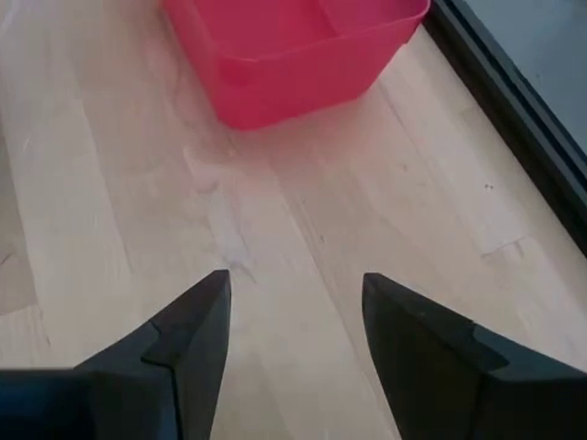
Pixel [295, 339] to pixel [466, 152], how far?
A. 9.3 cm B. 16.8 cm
B.
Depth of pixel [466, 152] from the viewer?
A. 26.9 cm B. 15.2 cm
A.
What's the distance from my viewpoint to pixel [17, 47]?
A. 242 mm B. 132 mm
A.
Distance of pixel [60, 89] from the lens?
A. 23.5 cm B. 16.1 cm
A.
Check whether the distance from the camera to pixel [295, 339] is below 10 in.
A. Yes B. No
A.
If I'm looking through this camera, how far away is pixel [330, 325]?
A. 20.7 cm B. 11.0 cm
A.
